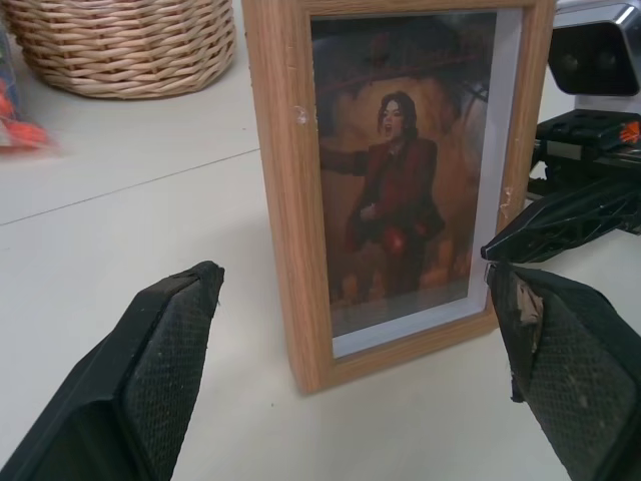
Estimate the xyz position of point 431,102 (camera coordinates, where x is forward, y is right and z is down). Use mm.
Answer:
(140, 39, -50)

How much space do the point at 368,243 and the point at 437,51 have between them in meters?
0.071

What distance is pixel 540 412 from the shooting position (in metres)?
0.079

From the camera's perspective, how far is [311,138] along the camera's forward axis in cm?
12.1

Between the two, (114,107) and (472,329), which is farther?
(114,107)

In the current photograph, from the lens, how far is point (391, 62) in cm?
12.9

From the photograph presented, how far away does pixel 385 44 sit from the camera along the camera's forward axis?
0.410 ft

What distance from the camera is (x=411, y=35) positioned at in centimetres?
12.7

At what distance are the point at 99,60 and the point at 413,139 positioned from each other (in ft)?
1.121

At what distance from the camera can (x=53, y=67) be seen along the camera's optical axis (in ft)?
1.202

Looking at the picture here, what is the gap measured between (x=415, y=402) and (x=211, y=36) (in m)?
0.381

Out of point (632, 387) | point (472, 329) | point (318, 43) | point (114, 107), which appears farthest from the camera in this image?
point (114, 107)

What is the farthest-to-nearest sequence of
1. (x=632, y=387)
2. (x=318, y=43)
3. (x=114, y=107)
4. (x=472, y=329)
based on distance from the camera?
1. (x=114, y=107)
2. (x=472, y=329)
3. (x=318, y=43)
4. (x=632, y=387)

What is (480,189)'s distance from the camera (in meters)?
0.160

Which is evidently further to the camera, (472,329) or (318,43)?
(472,329)

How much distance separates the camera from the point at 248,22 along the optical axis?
0.372ft

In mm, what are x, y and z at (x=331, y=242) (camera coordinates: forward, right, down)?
(146, 4, 0)

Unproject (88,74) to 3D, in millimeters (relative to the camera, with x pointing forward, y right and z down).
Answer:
(361, -215, -155)

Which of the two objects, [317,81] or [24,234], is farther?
[24,234]

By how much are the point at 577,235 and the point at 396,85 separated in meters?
0.099

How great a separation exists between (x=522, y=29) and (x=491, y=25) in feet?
0.038

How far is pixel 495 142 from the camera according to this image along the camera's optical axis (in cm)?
15.3

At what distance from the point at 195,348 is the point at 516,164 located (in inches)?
5.38
